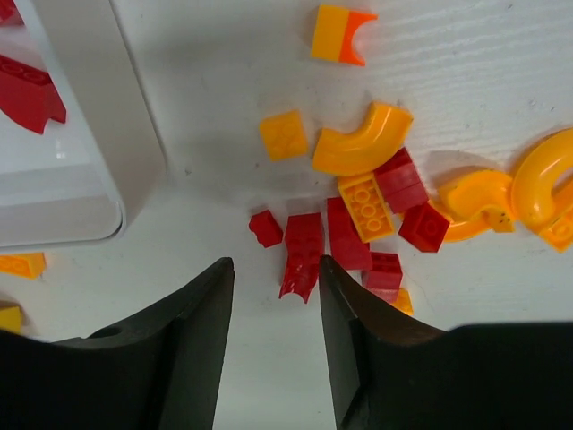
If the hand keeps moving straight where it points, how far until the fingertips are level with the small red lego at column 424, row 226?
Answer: I'd say 0.012 m.
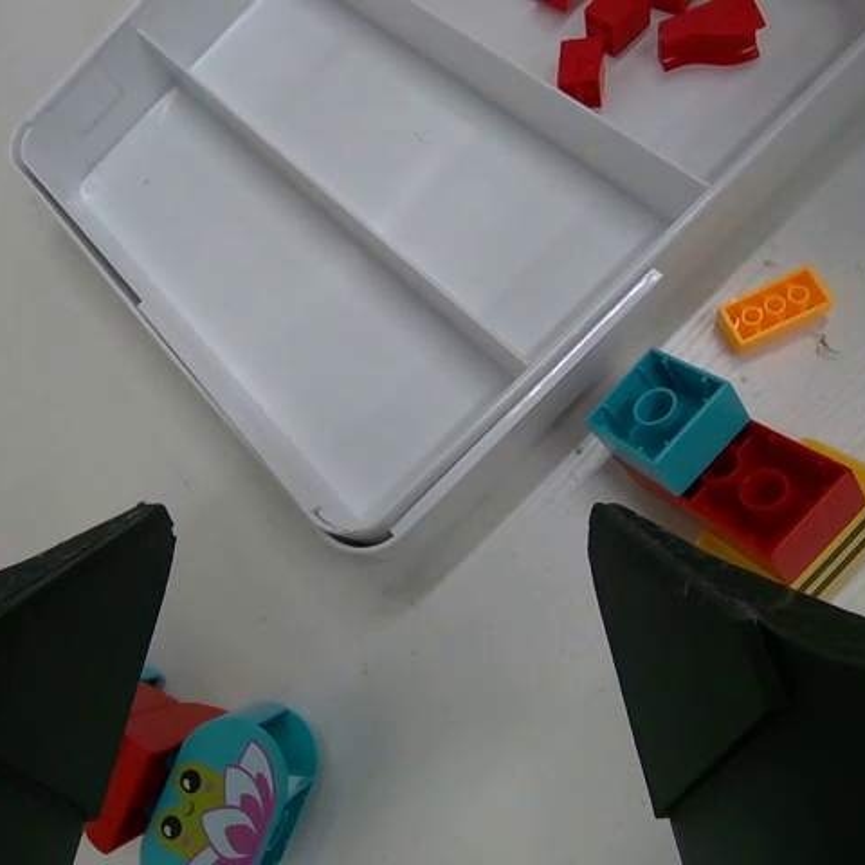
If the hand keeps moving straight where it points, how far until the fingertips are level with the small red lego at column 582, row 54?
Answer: I'd say 0.198 m.
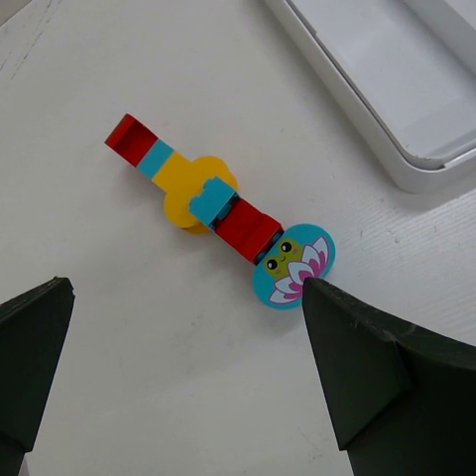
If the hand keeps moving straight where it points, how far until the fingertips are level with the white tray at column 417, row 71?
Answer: I'd say 0.203 m.
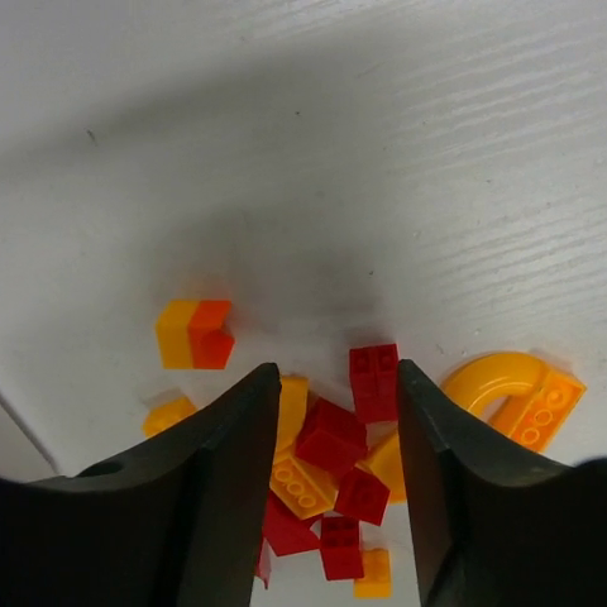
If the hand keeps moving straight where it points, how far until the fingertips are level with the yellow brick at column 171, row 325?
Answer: I'd say 0.009 m.
